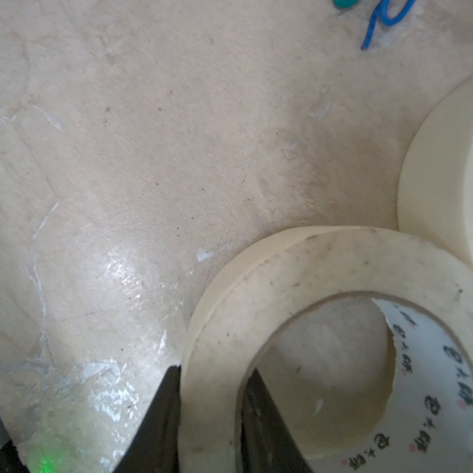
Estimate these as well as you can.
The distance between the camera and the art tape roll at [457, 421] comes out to 90 millimetres.
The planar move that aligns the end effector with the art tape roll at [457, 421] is 83 millimetres to the right and 7 millimetres down.
